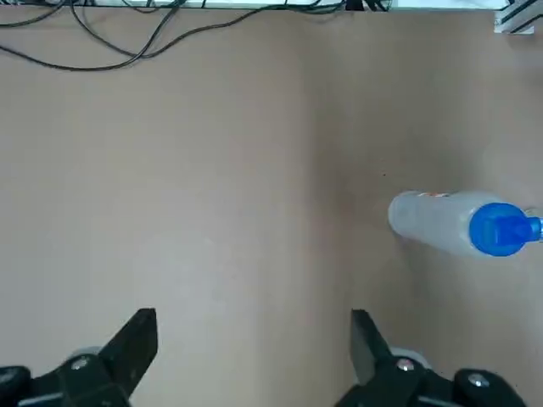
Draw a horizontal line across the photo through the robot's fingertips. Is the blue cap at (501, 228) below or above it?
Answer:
Above.
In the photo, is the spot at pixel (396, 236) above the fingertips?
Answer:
Yes.
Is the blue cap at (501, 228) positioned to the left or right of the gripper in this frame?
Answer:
Right.
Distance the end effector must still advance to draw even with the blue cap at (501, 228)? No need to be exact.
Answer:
About 23 cm.
